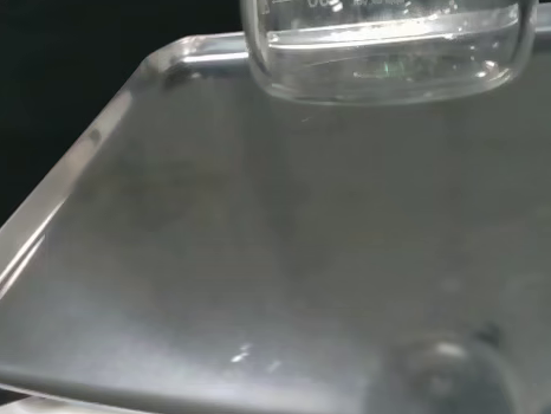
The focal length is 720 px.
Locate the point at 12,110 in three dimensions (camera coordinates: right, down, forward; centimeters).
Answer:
(-15.9, -5.8, 44.1)

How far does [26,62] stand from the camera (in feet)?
1.629

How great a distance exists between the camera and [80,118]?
1.350 ft

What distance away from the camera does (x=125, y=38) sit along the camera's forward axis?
48.8 centimetres

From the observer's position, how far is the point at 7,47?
52.6cm

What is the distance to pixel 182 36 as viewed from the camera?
47.0 centimetres

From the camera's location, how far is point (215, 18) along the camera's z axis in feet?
1.576

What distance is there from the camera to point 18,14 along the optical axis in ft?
1.886

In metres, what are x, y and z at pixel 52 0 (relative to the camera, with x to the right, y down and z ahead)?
(-0.178, -0.165, 0.582)

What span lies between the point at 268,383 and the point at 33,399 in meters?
0.063

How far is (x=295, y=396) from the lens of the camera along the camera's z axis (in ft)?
0.501

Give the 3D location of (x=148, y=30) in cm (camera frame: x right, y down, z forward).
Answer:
(-8.6, -11.9, 49.0)

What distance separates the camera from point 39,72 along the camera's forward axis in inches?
18.75
